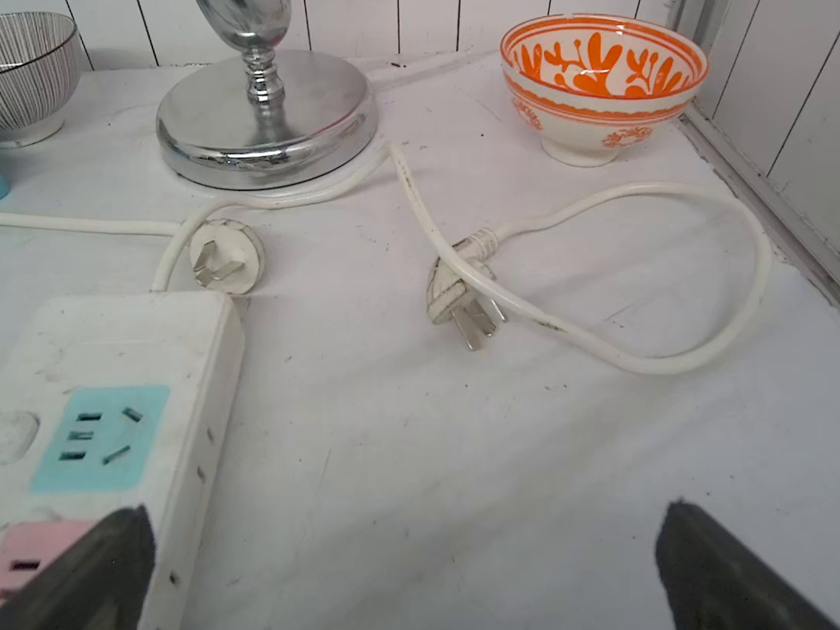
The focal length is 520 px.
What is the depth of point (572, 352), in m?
0.229
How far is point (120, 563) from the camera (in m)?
0.083
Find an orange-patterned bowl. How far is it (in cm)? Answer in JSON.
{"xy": [603, 76], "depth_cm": 33.8}
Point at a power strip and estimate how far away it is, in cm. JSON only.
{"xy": [93, 433], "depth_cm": 17.4}
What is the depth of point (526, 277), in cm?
26.2
